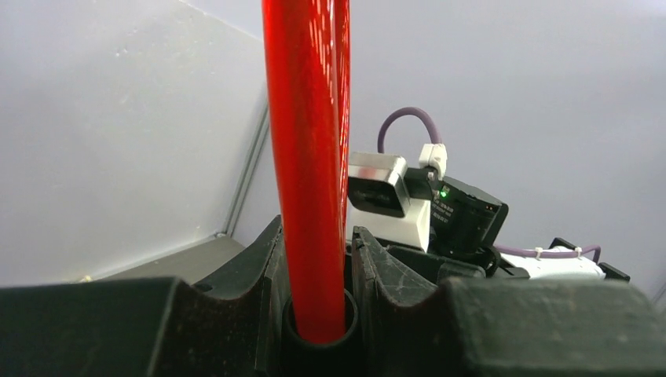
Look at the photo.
please estimate depth for pixel column 629, row 160
Use inches.
The camera sees pixel column 629, row 160 at a depth of 27.0 in.
Depth reading at pixel column 461, row 62 (inches)?
From the viewpoint of this photo, pixel column 461, row 62 is 31.1 in away.
How far are pixel column 327, row 252 and pixel column 508, row 290 from each other (inches)?
In the real scene, pixel column 327, row 252 and pixel column 508, row 290 are separated by 1.8 in, point to point.
Which is more close to camera, pixel column 327, row 252 or pixel column 641, row 97?
Between pixel column 641, row 97 and pixel column 327, row 252, the nearer to the camera turns out to be pixel column 327, row 252.
what depth is pixel column 161, row 319 at
Use inches.
The range from the camera to pixel column 161, row 319 is 1.3 in.
Is it the case that pixel column 508, row 290 lies farther from the camera than pixel column 537, row 65?
no
If I drew a straight line from pixel column 641, row 97 to pixel column 161, row 319, how long would it be (inches)?
Between pixel column 641, row 97 and pixel column 161, row 319, the distance is 36.1 in.
